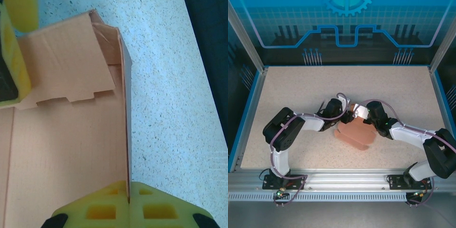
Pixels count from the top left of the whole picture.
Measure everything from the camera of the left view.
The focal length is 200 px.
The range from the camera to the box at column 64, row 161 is 129 mm.
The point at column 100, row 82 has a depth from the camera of 110 mm.
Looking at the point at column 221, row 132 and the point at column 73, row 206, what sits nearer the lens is the point at column 73, row 206.
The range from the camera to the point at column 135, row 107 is 265 mm.
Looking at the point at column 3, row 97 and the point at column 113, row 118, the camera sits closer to the point at column 3, row 97.
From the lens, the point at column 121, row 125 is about 118 mm away.
